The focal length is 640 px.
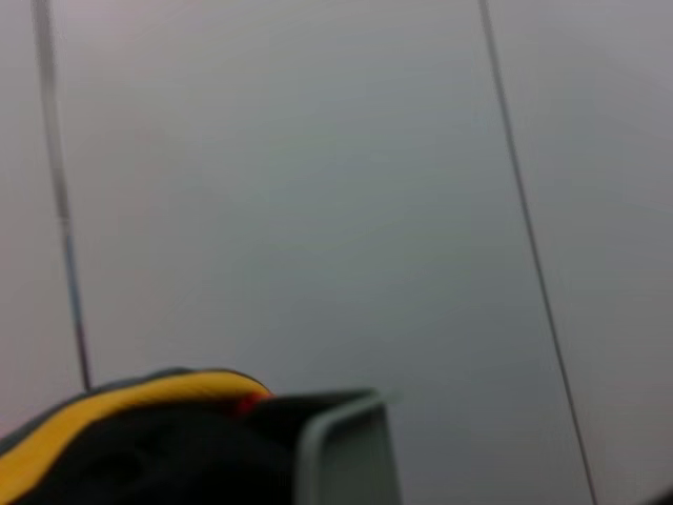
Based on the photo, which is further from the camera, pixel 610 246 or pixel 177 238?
pixel 610 246

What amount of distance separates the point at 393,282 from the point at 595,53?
12.83 inches

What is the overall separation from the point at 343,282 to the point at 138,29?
0.226 m

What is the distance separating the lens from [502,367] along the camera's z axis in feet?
1.679

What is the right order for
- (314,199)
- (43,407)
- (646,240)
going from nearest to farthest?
1. (43,407)
2. (314,199)
3. (646,240)

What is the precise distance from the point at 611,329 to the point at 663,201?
0.152m

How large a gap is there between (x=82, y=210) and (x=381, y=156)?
0.223 meters

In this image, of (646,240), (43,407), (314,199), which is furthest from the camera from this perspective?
(646,240)

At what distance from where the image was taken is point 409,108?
1.700ft

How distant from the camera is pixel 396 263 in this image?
0.492 metres

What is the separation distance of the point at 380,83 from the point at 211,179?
161 mm

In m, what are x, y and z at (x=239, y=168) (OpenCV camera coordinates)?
(-0.064, -0.062, 0.456)

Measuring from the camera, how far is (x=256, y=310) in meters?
0.443

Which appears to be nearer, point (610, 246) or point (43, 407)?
point (43, 407)

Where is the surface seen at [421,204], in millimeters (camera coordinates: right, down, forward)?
(73, -40, 509)

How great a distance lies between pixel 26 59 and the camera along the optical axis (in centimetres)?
40.8

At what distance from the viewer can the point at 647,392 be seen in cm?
56.3

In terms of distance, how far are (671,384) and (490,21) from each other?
1.181 ft

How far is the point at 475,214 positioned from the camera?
52.8cm

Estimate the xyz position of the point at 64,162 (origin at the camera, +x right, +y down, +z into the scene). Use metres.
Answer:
(-0.167, -0.059, 0.408)

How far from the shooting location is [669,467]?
550 mm

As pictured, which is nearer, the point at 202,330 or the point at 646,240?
the point at 202,330

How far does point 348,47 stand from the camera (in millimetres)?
504
